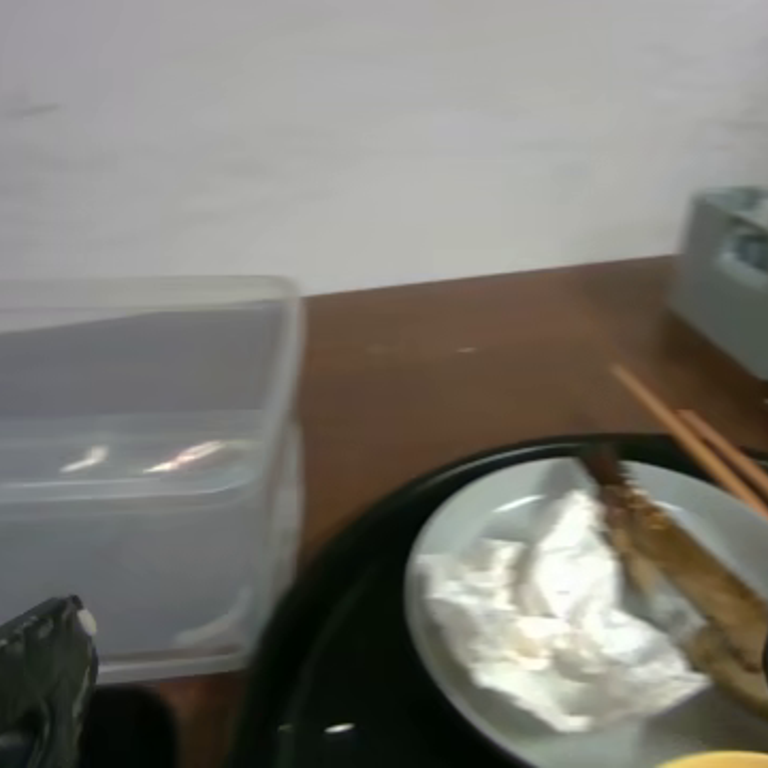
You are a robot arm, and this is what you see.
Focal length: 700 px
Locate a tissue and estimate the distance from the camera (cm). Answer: (551,609), 28.2cm
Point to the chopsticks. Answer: (754,491)
